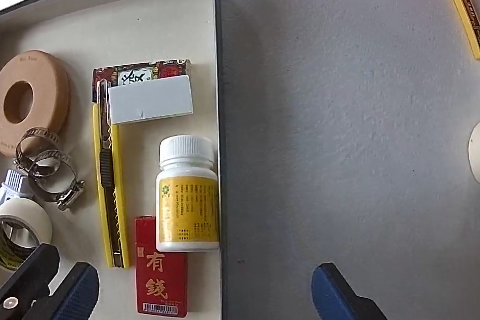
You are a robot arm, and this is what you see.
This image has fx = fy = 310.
**Say the tape is blown rightward. Does it drift toward the middle or the edge of the image?
[a] the middle
[b] the edge**
[a]

**From the point of view of a person staring straight into this camera, is the tape toward their left or right?
[a] left
[b] right**
[b]

